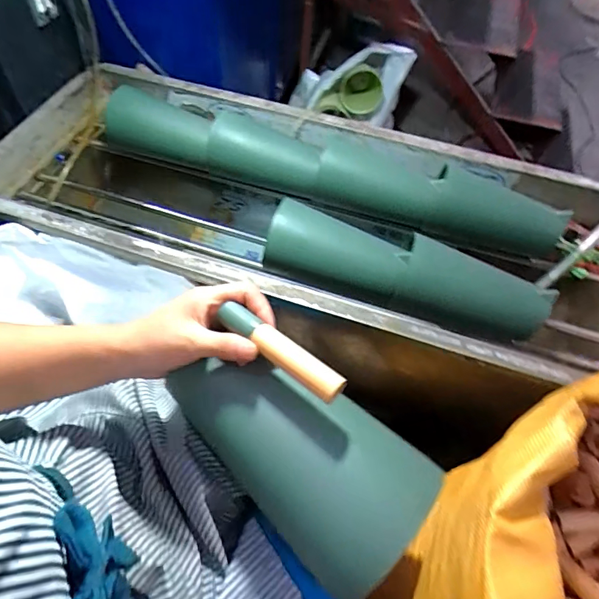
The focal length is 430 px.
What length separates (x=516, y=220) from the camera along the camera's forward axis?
0.816 m

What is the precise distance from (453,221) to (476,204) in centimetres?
5.1

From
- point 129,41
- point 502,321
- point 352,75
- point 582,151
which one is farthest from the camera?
point 582,151

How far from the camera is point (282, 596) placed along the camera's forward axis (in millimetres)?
388

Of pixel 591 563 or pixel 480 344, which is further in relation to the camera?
pixel 480 344

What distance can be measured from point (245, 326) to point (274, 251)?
395 mm

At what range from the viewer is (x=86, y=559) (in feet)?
0.785

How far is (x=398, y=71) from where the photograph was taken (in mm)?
1450

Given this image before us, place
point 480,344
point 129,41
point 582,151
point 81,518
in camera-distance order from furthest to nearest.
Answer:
point 582,151 > point 129,41 > point 480,344 > point 81,518

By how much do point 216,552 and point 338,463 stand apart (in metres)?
0.153

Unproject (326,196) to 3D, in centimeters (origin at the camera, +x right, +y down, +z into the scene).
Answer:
(5.8, -22.1, 91.7)

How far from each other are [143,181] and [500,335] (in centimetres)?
95.4

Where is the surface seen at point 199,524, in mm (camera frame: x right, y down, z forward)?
(-89, 201, 385)

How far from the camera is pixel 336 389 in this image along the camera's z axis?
0.318 m

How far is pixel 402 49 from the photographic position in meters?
1.414

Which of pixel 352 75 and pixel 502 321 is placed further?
pixel 352 75

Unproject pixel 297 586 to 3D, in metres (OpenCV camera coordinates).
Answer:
(-0.001, 0.257, 0.388)

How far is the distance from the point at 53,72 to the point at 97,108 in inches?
4.79

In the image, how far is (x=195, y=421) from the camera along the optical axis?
39.2cm

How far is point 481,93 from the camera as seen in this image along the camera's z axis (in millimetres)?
2071

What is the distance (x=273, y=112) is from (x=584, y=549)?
0.933 m

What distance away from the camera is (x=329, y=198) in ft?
3.020
